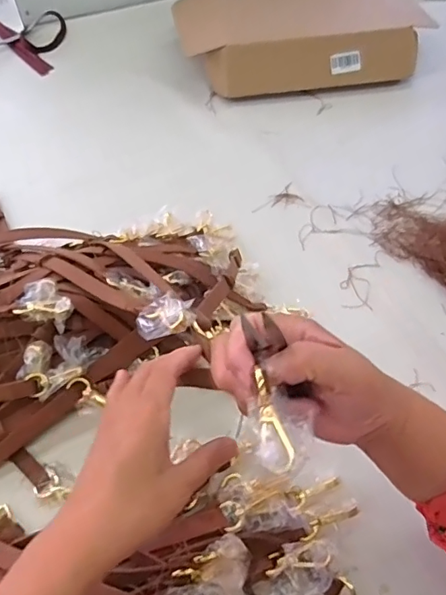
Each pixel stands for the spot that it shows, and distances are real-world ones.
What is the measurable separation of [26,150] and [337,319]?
608 millimetres

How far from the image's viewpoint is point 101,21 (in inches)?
39.98

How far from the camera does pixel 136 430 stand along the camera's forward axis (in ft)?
1.040

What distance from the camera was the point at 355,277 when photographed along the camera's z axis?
575mm

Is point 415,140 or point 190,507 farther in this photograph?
point 415,140

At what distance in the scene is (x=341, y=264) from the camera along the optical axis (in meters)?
0.587

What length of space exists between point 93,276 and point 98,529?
272 millimetres

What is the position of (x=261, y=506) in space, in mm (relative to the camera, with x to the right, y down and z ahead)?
(31, 172, 413)

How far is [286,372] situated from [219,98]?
647 mm

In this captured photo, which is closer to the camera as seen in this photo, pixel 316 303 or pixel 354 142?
pixel 316 303

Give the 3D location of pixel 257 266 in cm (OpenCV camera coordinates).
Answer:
(4.1, -3.8, 59.4)

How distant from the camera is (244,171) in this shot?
69.7 cm

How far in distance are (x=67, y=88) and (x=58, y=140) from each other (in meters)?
0.140

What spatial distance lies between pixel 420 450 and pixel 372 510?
0.131m

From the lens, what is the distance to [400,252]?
1.950 feet

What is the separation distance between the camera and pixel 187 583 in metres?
0.357

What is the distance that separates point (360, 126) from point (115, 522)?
0.680 metres

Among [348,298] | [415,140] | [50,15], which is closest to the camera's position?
[348,298]

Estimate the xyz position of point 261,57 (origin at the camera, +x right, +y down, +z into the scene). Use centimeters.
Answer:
(6.2, -38.2, 76.6)

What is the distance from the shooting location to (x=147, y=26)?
0.983 meters

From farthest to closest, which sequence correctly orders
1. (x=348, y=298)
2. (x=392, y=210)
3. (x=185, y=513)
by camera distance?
(x=392, y=210), (x=348, y=298), (x=185, y=513)

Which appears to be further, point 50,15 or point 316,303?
point 50,15

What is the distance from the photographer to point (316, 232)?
0.623 metres
